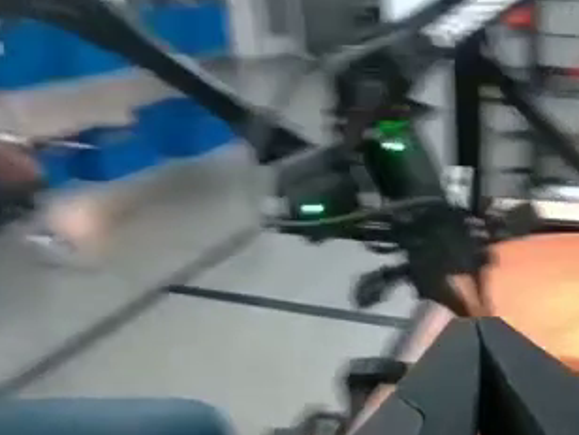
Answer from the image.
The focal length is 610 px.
- Tell me if point 245,368 is beyond 4 m from the camera. Reply YES or NO.
- NO
- How big is the depth gap between point 329,85 and point 467,360? No need to be exact.
- 0.40 m
- Checking: how far is point 179,358 from my camera right now? No need to be exact.
- 2.01 m
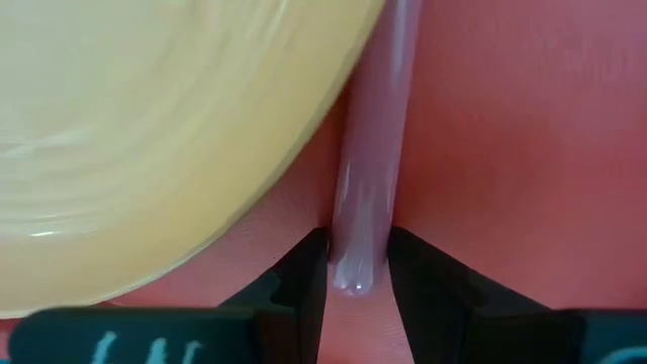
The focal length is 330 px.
- Tell me if point 6,128 is beyond 0.2 m from the camera. Reply YES or NO.
- NO
- How big is the depth gap between point 297,190 and point 409,314? No need to be exact.
- 0.02 m
- Checking: how far is point 558,225 from my camera right now? No need to be exact.
- 0.10 m
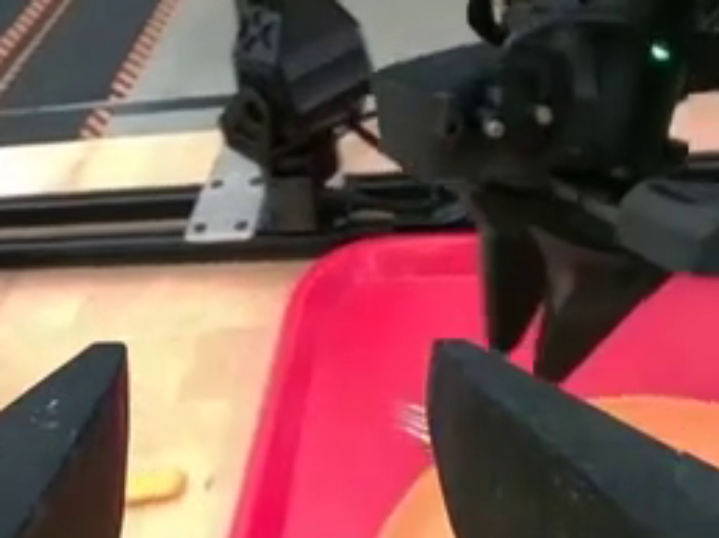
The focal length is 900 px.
- Tell me if point 84,153 is beyond 1 m from the camera. Reply YES or NO.
- NO
- Checking: how far is point 145,184 from my camera right now? No need to be exact.
- 0.71 m
